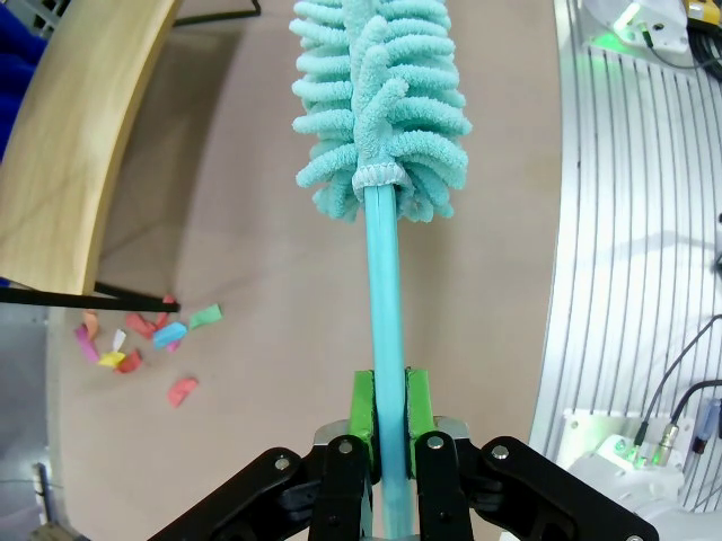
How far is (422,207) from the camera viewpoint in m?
0.147

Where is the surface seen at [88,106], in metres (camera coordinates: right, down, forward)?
(-0.258, -0.159, 0.296)

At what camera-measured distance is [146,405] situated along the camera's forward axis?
1.415 ft

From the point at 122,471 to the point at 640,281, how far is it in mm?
767

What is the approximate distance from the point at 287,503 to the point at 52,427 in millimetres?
2067

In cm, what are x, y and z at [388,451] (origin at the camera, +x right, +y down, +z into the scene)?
(0.7, 5.5, 12.3)

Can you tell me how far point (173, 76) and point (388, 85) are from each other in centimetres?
49.8

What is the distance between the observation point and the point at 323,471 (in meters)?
0.099

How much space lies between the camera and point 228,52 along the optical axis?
18.24 inches

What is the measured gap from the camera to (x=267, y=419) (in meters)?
0.412

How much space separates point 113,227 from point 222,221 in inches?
6.62

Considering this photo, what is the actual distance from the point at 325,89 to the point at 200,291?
14.23 inches

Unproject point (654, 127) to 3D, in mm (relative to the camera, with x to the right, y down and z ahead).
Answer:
(476, -247, 525)

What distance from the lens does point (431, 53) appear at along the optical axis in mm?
125

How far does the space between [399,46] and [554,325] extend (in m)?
0.493

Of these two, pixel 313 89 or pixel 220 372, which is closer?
pixel 313 89

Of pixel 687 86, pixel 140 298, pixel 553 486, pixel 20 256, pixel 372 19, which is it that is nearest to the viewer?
pixel 553 486

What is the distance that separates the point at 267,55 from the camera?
454mm

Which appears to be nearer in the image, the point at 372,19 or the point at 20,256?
the point at 372,19

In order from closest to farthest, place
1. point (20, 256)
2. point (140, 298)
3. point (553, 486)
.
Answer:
point (553, 486) → point (20, 256) → point (140, 298)

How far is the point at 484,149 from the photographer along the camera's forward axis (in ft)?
1.349

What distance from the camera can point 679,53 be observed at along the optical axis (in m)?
0.502

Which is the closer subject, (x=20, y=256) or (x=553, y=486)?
(x=553, y=486)
